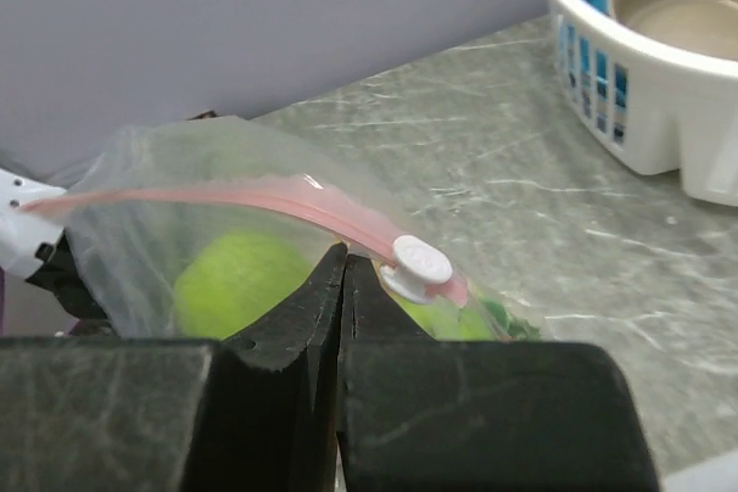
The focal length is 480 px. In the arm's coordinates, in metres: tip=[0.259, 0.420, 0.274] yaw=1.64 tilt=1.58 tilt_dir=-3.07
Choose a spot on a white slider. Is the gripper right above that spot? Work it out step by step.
White slider: pixel (421, 266)
Where the gripper would land: (459, 449)
Offset right in the picture ≈ 0.025 m (measured parallel to the ground, though from here the point appears left of the landing spot)
Offset up in the picture ≈ -0.017 m (measured parallel to the ground, though from here the point appears above the landing spot)
Picture right, in the arm's axes = (cos(yaw), sin(yaw)) = (cos(1.64), sin(1.64)) = (-0.069, 0.998)
Picture up, in the arm's axes = (-sin(yaw), cos(yaw)) = (-0.998, -0.069)
Move = offset right * picture right + offset up * picture up = 0.025 * (-0.069, 0.998) + (-0.017) * (-0.998, -0.069) = (0.015, 0.026) m
New position = tip + move = (0.259, 0.420) + (0.015, 0.026) = (0.274, 0.446) m
Length of the move = sqrt(0.015^2 + 0.026^2) = 0.030 m
Lined up (within 0.02 m)? 0.030 >= 0.02, so no
